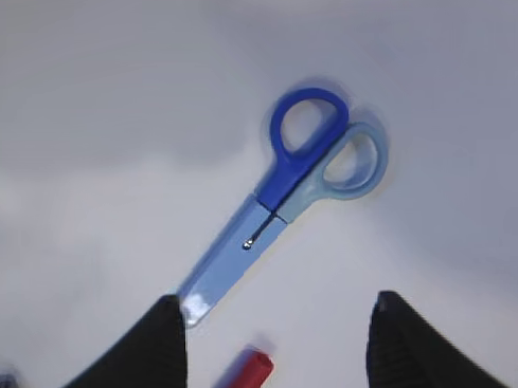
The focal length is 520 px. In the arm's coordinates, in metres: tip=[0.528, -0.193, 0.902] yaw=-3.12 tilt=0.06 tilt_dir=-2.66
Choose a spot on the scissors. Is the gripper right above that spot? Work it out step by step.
Scissors: pixel (295, 184)
Going straight down, the gripper lands at: (256, 158)
Offset right in the image ≈ 0.016 m
Offset up in the image ≈ -0.009 m
Image right, in the arm's axes = (cos(yaw), sin(yaw)) = (cos(-3.12), sin(-3.12)) = (-1.000, -0.022)
Image up, in the arm's axes = (-sin(yaw), cos(yaw)) = (0.022, -1.000)
Move = offset right * image right + offset up * image up = 0.016 * (-1.000, -0.022) + (-0.009) * (0.022, -1.000) = (-0.016, 0.009) m
Goal = tip + move = (0.528, -0.193) + (-0.016, 0.009) = (0.512, -0.184) m
Length of the move = sqrt((-0.016)^2 + 0.009^2) = 0.018 m
Lined up (within 0.02 m)? 0.018 < 0.02, so yes
